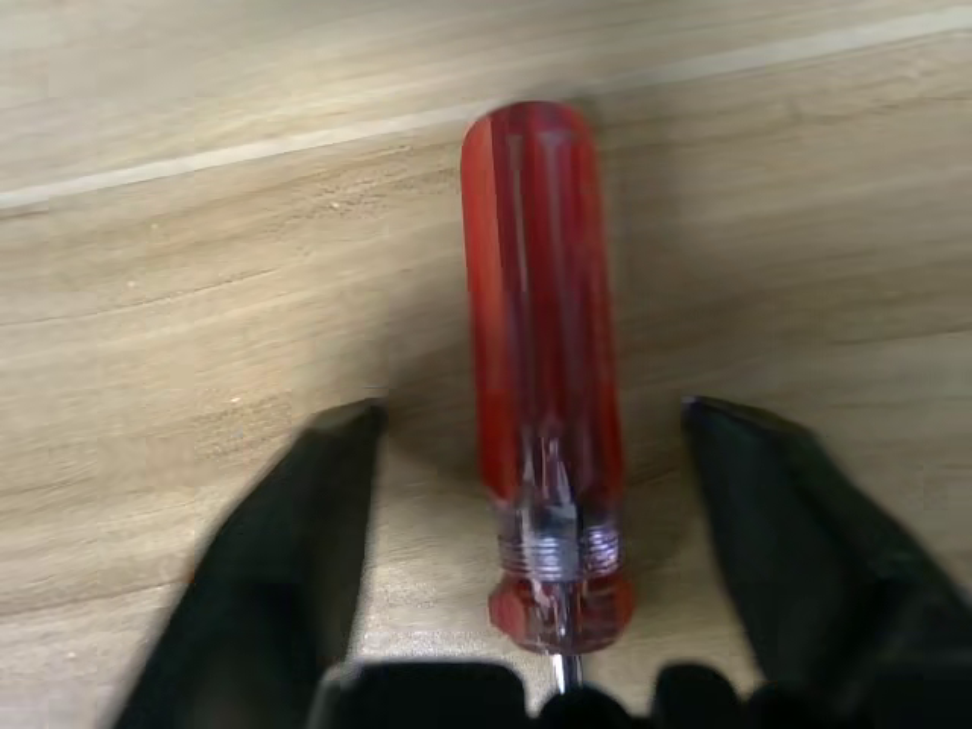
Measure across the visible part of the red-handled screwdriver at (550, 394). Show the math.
Real span: about 2.2 cm
Edges: (477, 400), (615, 390)
Span in the image = sqrt((615 - 477)^2 + (400 - 390)^2) = 138 px
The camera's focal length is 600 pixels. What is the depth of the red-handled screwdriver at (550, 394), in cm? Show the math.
Depth = focal length * real span / span in the image = 600 * 2.2 / 138 = 9.6 cm
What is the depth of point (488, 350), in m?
0.096
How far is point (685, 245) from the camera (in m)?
0.108
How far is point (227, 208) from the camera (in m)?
0.117
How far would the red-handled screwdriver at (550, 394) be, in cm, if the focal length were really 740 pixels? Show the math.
Depth = focal length * real span / span in the image = 740 * 2.2 / 138 = 11.8 cm
